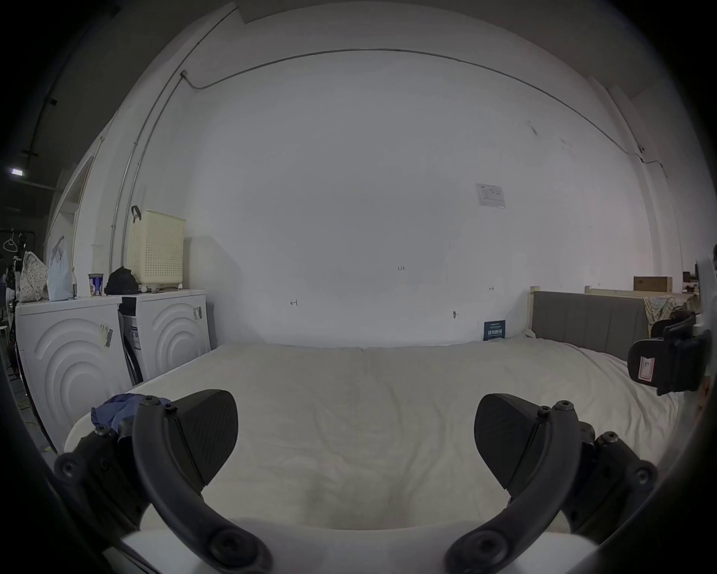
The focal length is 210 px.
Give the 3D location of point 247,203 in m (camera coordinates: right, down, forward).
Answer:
(-0.762, -0.578, 1.259)

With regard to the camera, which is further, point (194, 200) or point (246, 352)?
point (194, 200)

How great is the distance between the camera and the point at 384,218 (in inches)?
48.45

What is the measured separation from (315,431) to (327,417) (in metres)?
0.07

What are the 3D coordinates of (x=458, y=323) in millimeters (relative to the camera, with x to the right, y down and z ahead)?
(618, 220, 1226)

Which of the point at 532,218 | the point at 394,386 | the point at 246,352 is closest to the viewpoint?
the point at 394,386

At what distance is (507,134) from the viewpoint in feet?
3.84

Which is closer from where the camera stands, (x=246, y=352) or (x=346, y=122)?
(x=246, y=352)

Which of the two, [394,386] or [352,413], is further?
[394,386]

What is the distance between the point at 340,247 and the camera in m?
1.24

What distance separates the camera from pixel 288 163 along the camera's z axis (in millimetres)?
1240

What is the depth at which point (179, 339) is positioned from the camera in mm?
875

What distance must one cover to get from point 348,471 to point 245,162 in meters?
1.80

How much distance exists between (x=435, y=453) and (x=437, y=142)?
5.491ft

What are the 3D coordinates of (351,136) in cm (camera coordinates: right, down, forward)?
(-4.8, -104.3, 122.0)

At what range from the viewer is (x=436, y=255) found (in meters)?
1.22

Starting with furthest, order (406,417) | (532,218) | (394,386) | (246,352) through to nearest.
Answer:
(532,218) → (246,352) → (394,386) → (406,417)

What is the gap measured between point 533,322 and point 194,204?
2.63m

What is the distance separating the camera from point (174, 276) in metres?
1.08

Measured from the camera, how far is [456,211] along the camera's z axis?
121.3 cm

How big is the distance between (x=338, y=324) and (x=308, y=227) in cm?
62.1

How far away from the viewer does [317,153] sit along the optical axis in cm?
123.2

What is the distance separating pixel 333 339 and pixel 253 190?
113.9cm
